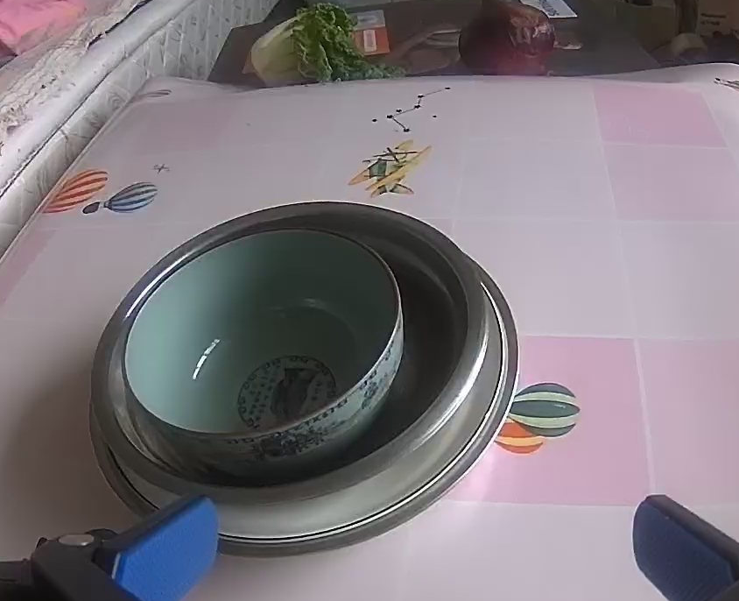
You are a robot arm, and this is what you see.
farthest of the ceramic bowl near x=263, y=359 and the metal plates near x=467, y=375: The ceramic bowl
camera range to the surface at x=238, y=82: 76cm
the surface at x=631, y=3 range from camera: 145cm
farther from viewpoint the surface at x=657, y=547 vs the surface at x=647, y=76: The surface at x=647, y=76
